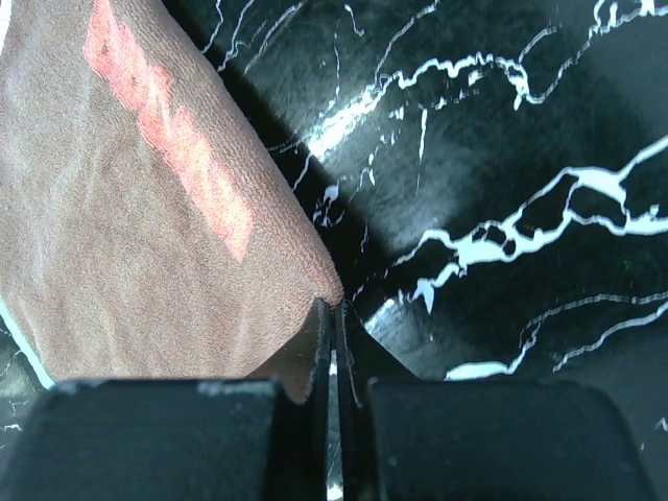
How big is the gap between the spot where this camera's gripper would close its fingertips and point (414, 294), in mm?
38

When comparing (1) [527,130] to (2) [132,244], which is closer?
(1) [527,130]

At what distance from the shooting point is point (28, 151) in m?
0.24

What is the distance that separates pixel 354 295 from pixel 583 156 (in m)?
0.10

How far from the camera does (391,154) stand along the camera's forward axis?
0.529ft

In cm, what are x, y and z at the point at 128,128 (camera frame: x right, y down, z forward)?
(-10.2, -6.2, 19.8)

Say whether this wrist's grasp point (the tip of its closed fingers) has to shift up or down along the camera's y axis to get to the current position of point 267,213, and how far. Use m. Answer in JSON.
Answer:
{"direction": "up", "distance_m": 0.036}

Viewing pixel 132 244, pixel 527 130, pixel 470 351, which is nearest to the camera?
pixel 527 130

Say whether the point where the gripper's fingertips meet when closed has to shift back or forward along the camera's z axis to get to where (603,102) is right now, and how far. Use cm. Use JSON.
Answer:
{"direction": "back", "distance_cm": 2.0}

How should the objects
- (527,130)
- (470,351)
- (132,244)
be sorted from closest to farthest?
(527,130)
(470,351)
(132,244)

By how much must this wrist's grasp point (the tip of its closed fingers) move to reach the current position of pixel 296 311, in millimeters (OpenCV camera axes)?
(-15, 3, 16)

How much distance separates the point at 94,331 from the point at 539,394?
0.26m

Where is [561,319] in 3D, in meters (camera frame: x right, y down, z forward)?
(0.080, 0.023, 0.146)

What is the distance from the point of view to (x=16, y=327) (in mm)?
267

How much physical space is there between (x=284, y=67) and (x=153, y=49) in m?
0.06

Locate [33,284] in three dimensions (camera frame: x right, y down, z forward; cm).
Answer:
(-18.8, 1.8, 25.0)

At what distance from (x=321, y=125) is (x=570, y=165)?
95 mm

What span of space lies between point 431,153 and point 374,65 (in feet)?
0.14

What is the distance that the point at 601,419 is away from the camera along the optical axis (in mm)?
32

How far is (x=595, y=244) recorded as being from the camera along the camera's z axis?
5.41 inches

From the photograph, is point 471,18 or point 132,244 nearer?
point 471,18

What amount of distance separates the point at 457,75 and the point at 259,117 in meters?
0.09

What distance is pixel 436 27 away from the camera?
146mm

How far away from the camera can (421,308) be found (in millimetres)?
167

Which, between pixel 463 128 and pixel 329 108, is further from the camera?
pixel 329 108

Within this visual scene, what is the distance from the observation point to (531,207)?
0.471 ft

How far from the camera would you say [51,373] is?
0.26 meters
